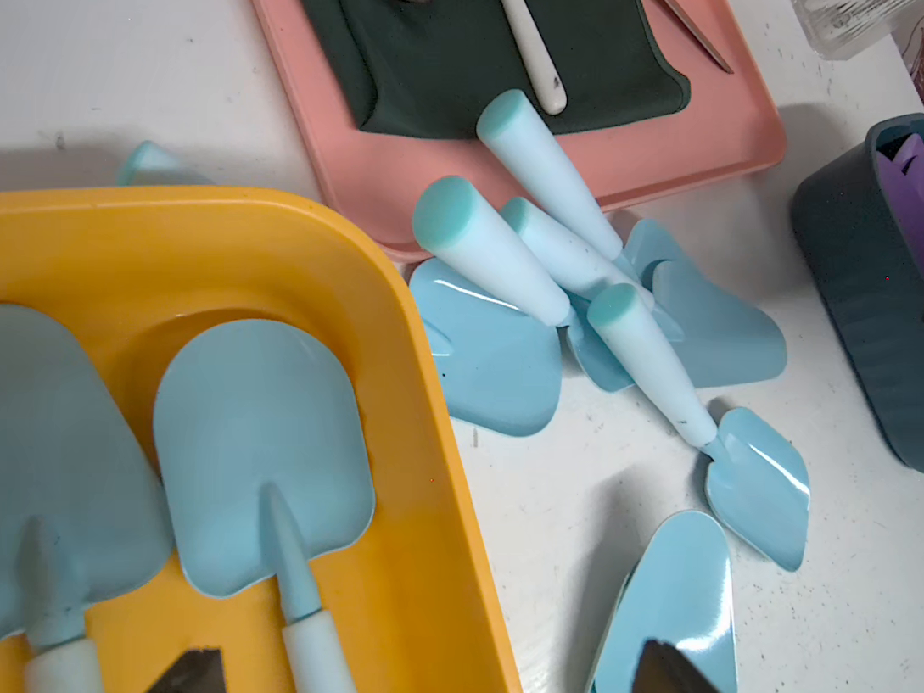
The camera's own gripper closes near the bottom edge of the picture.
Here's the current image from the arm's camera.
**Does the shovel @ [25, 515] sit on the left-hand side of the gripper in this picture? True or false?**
true

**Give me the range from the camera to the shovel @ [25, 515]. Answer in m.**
0.168

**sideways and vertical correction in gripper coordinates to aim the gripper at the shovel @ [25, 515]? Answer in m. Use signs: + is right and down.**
[-0.119, 0.030]

